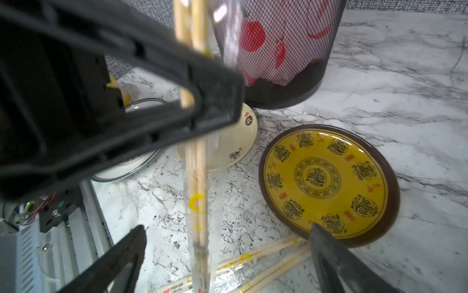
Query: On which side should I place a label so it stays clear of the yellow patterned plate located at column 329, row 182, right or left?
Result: Left.
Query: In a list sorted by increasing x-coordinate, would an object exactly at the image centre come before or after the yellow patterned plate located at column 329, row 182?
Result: Before.
